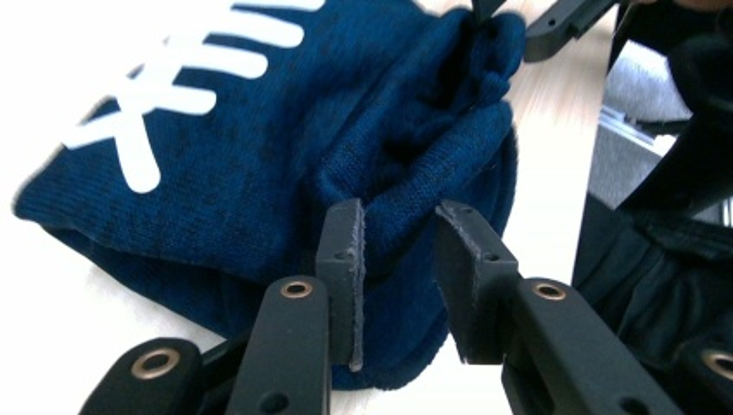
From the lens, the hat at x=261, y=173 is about 133mm away.
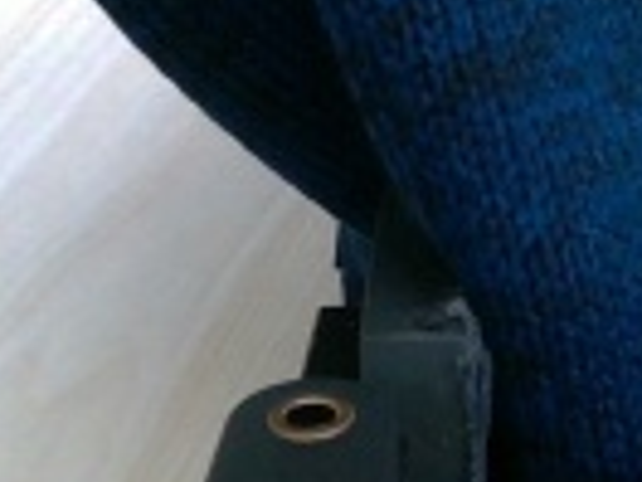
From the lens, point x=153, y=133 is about 306mm away.
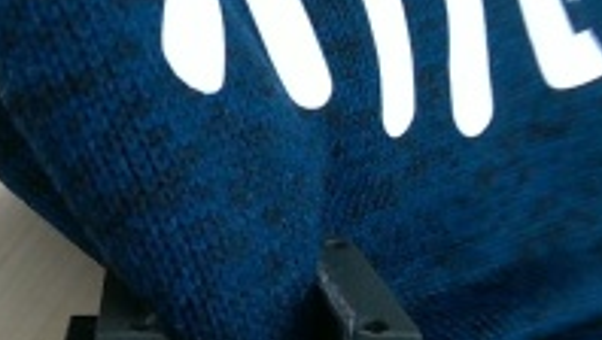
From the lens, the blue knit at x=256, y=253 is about 84mm away.
